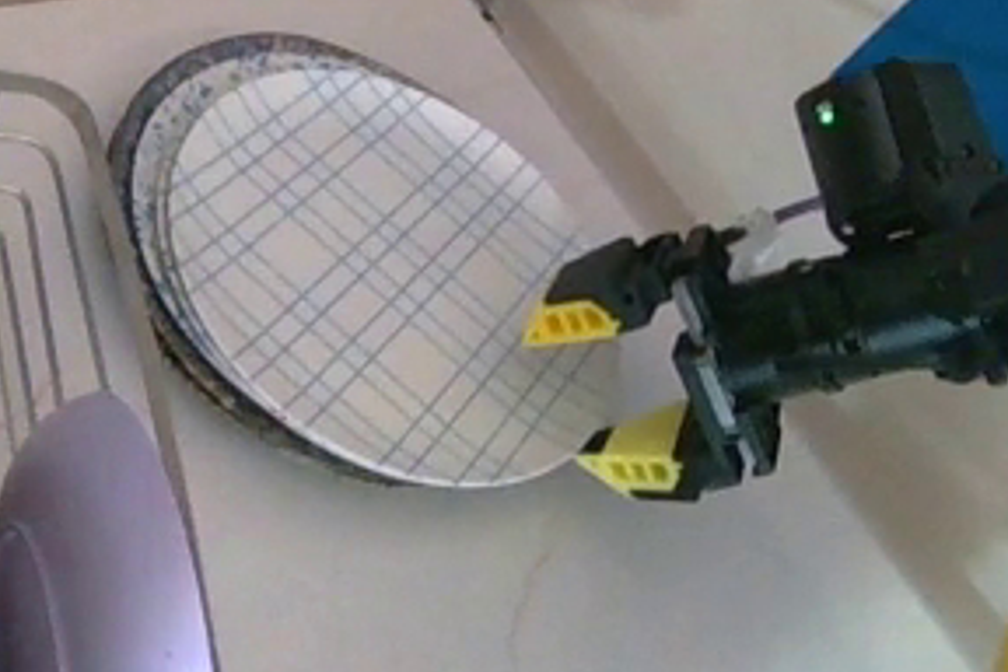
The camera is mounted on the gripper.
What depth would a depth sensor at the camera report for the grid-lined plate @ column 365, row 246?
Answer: The grid-lined plate @ column 365, row 246 appears at a camera distance of 70.8 cm.
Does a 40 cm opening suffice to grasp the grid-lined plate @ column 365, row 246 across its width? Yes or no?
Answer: Yes
